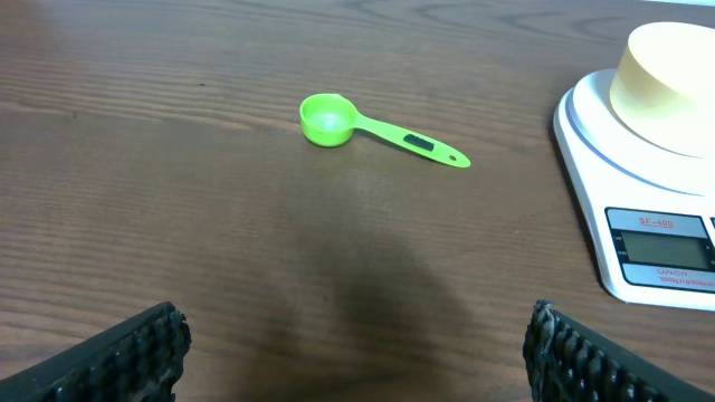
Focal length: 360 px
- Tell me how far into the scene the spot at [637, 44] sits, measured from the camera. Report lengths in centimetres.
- 26.1 cm
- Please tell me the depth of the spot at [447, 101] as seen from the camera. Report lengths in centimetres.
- 34.7 cm
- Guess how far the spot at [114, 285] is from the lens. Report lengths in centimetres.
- 21.7 cm
